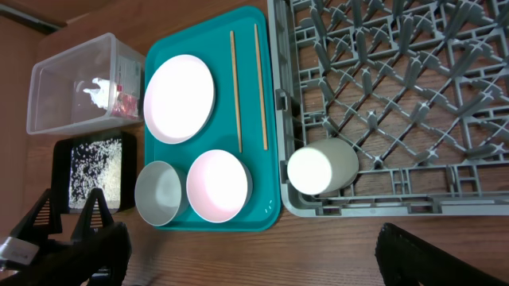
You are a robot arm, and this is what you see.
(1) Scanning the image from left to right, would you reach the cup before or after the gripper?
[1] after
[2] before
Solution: [1] after
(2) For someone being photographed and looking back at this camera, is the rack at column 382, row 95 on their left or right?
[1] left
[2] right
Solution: [1] left
